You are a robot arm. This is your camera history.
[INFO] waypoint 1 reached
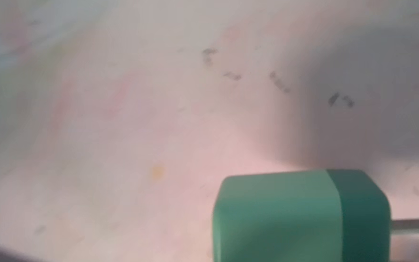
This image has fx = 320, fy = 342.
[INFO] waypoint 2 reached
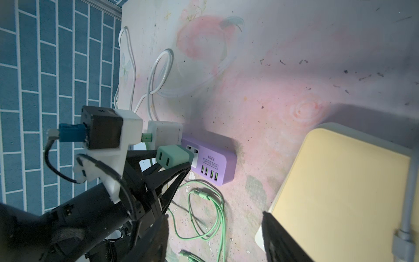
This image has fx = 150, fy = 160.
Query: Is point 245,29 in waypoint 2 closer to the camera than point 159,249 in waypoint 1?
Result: no
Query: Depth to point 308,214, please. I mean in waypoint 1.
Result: approximately 7.5 cm
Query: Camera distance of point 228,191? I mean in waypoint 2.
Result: approximately 26.1 cm
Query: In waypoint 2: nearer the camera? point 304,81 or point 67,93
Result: point 304,81
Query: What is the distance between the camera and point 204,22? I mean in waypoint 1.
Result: approximately 13.3 cm
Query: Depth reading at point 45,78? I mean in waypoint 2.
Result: approximately 49.6 cm
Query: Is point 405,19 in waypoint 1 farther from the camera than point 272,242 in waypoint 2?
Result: yes
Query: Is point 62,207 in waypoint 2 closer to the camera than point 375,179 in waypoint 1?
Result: no
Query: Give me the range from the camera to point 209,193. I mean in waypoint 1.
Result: approximately 14.9 cm
